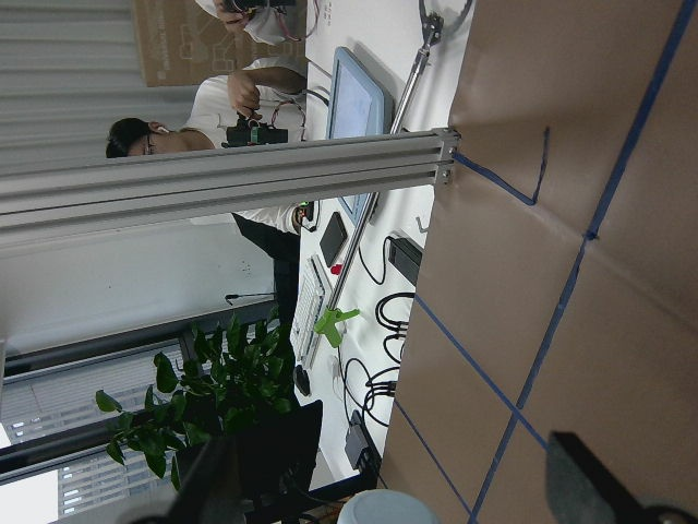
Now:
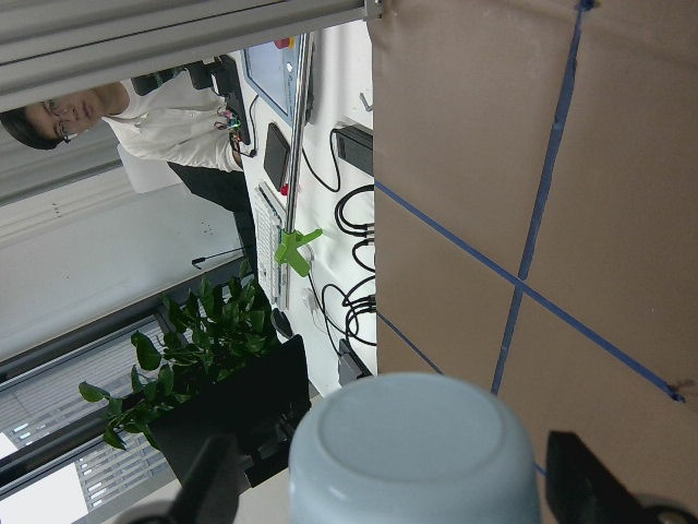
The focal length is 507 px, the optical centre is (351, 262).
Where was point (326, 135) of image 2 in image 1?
[381, 238]
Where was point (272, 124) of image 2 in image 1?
[336, 213]
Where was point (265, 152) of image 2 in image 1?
[324, 232]
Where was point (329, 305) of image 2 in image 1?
[351, 376]
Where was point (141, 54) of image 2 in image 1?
[271, 196]
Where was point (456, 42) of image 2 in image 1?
[497, 222]
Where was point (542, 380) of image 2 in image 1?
[522, 495]
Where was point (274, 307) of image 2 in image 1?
[298, 363]
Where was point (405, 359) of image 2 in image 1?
[410, 445]
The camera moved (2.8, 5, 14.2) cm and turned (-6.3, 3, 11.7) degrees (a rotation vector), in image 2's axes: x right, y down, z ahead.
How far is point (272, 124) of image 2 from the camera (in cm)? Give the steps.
In image 1: (336, 213)
Lens distortion: small
With the camera's turn undone = (336, 213) rotated by (6.3, -3, -11.7) degrees = (293, 163)
Shift in y = 163 - 124 = 39 px
Pixels from centre = 163 - 262 = -99 px
Depth = (focal length * move down - pixels from centre * move ahead) / shift = (507 * 5 - (-99) * 14.2) / 39 = (2535 - (-1405.8)) / 39 = 3940.8 / 39 = 101.0 cm
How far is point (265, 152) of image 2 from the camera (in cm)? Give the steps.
In image 1: (324, 232)
Lens distortion: small
With the camera's turn undone = (324, 232) rotated by (6.3, -3, -11.7) degrees = (286, 185)
Shift in y = 185 - 152 = 33 px
Pixels from centre = 185 - 262 = -77 px
Depth = (focal length * move down - pixels from centre * move ahead) / shift = (507 * 5 - (-77) * 14.2) / 33 = (2535 - (-1093.4)) / 33 = 3628.4 / 33 = 110.0 cm
